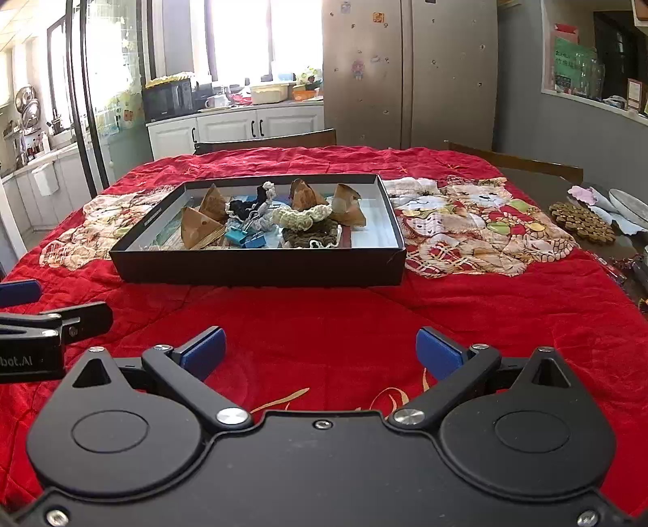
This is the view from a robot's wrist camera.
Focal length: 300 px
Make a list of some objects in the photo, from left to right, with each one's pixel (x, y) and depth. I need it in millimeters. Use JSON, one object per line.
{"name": "black microwave", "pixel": [165, 100], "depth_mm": 1763}
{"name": "brown paper piece", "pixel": [196, 226], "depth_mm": 337}
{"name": "brown paper piece", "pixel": [213, 205], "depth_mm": 384}
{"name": "white plastic container", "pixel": [269, 92], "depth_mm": 1790}
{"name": "brown paper piece", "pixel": [303, 197], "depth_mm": 384}
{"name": "wooden chair", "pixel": [327, 137], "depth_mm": 864}
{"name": "brown paper piece", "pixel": [347, 211], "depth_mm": 364}
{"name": "black shallow box", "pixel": [376, 256], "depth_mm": 264}
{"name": "silver refrigerator", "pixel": [397, 73], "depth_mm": 1248}
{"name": "wooden chair", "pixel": [574, 175], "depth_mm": 668}

